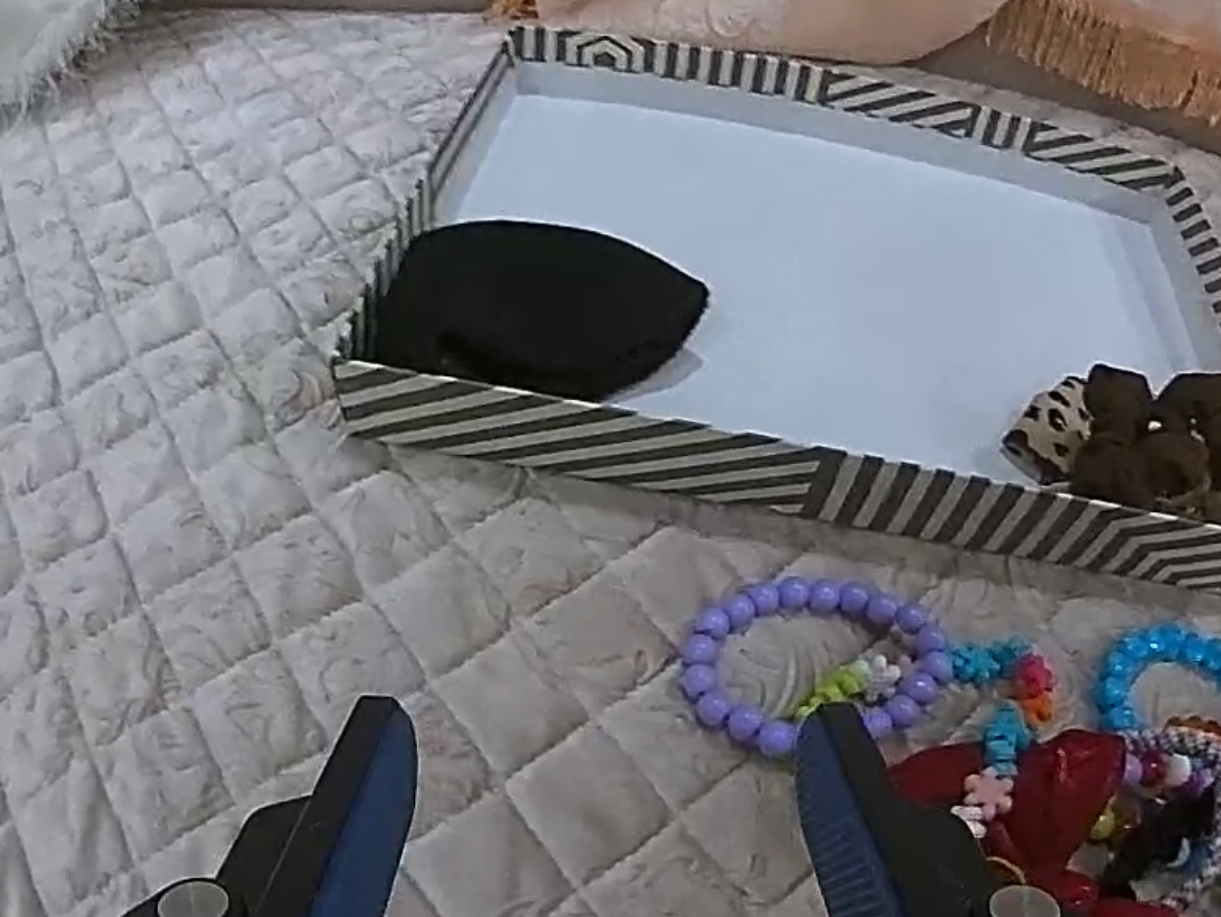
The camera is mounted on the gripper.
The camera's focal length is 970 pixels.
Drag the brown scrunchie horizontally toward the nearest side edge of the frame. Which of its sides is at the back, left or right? left
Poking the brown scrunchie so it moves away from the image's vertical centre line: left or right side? left
